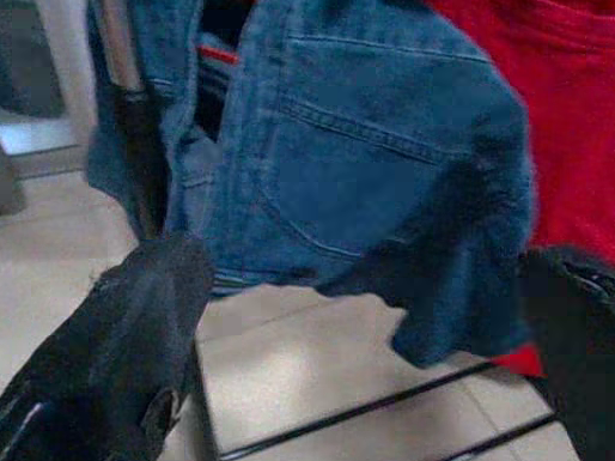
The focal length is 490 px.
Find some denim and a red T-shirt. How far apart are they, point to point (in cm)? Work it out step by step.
Denim: pixel (367, 167), depth ≈ 37.9 cm
Red T-shirt: pixel (596, 46), depth ≈ 43.7 cm
Gap in the image plane ≈ 24.2 cm
Depth gap = 43.7 − 37.9 = 5.8 cm
Straight-line distance = √(gap in the image plane² + depth gap²) = √(24.2² + 5.8²) = 24.9 cm
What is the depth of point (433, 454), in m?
0.874
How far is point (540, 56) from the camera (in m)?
0.458
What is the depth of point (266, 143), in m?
0.366
